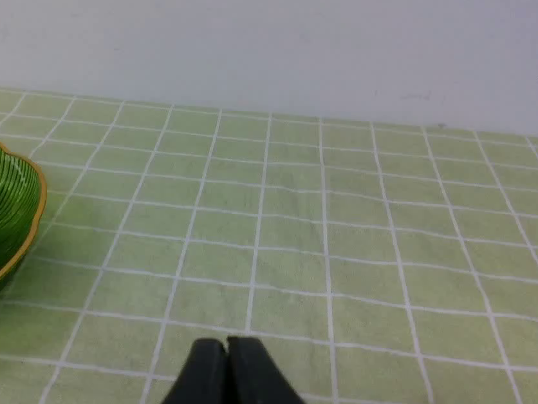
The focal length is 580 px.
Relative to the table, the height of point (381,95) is 0.03 meters.
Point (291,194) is 0.00 meters above the table.
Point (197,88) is 0.02 meters above the table.
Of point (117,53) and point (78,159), point (78,159) is lower.
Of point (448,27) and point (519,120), point (448,27) is higher.
